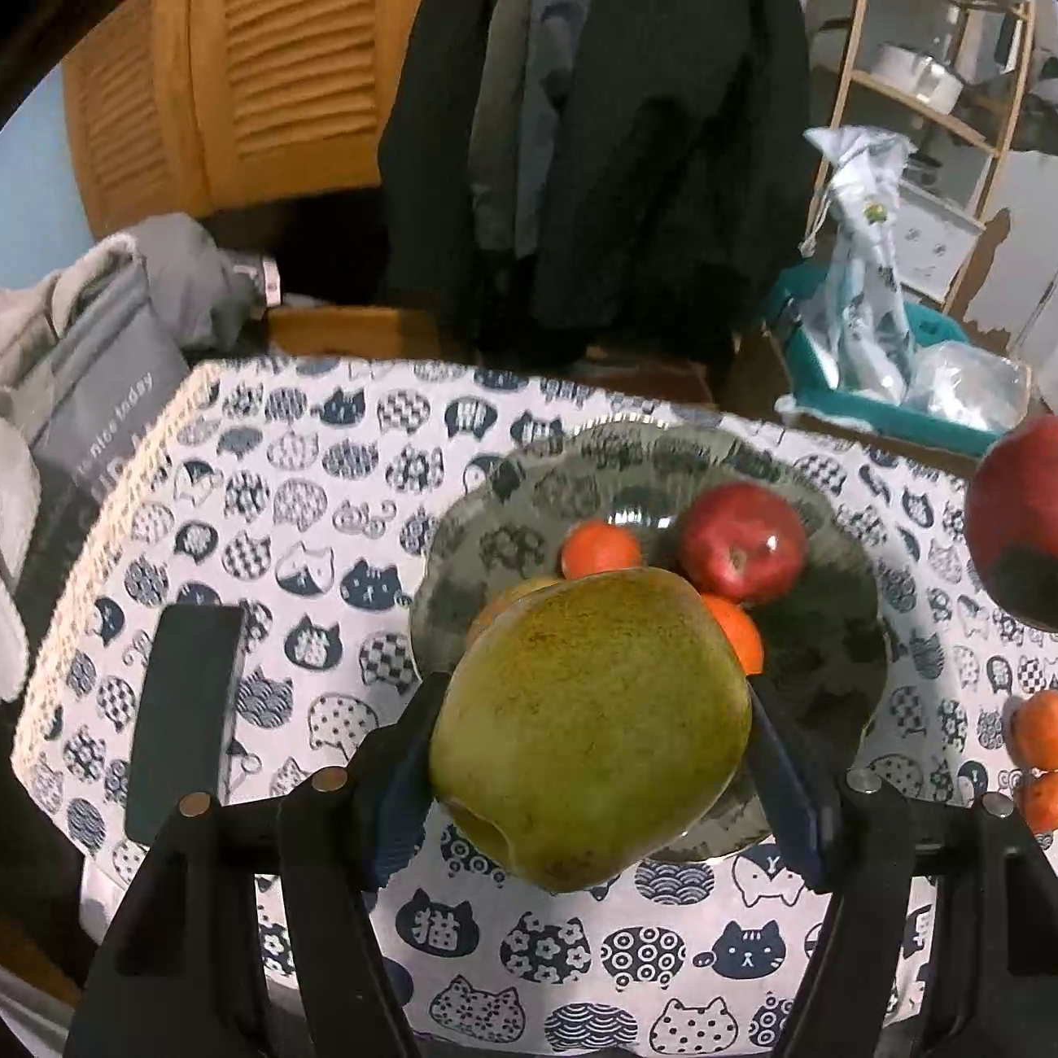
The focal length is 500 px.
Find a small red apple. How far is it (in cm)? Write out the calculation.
Pixel: (739, 538)
Edge pixels: (740, 601), (744, 482)
Size in pixels = √((744 − 740)² + (601 − 482)²) = 119 px
True size ≈ 6.2 cm
Distance from the camera = focal length × true size ÷ size in pixels = 500 × 6.2 ÷ 119 = 26.1 cm
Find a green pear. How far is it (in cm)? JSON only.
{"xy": [594, 721], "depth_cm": 7.7}
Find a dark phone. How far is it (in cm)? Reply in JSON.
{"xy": [196, 659], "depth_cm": 22.6}
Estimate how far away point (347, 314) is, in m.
0.64
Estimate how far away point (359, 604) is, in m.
0.28
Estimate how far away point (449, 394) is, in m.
0.34
